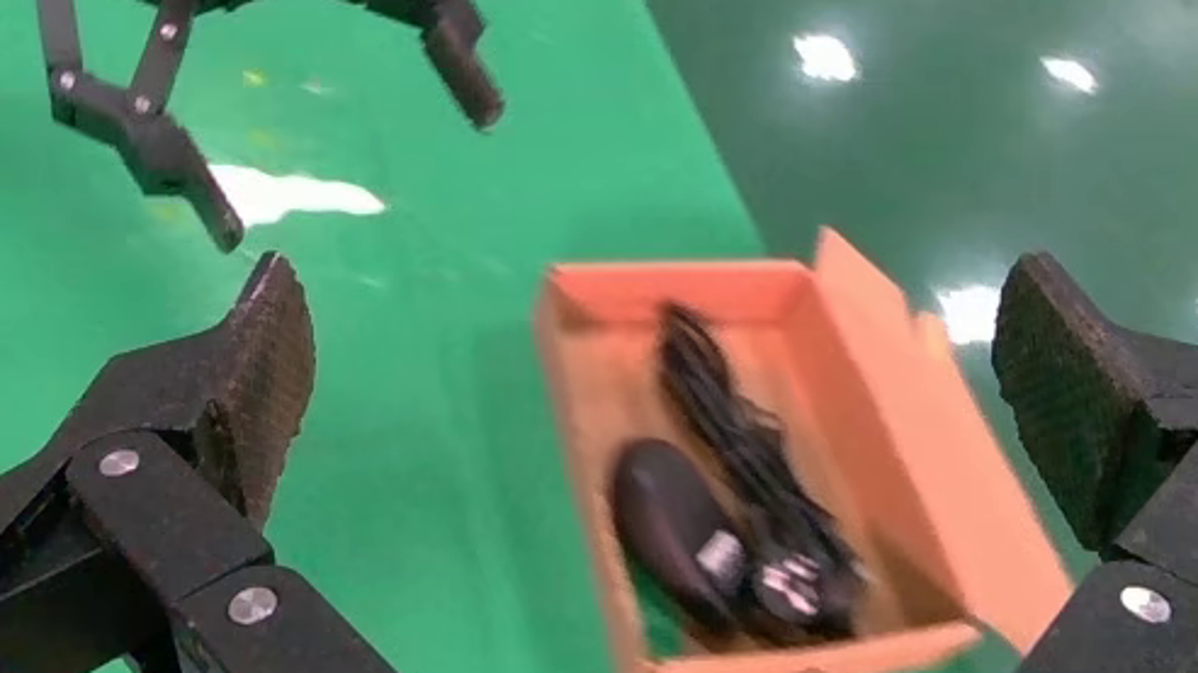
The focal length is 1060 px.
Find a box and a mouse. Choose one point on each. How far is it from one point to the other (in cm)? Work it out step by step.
Box: at (842, 363), depth ≈ 64.9 cm
Mouse: at (676, 530), depth ≈ 54.0 cm
Offset across the image ≈ 13.1 cm
Depth offset = 64.9 - 54.0 = 10.9 cm
Straight-line distance = √(offset across the image² + depth offset²) = √(13.1² + 10.9²) = 17.0 cm
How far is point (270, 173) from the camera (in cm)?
68.7
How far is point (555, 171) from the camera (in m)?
0.764
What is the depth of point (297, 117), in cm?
73.0
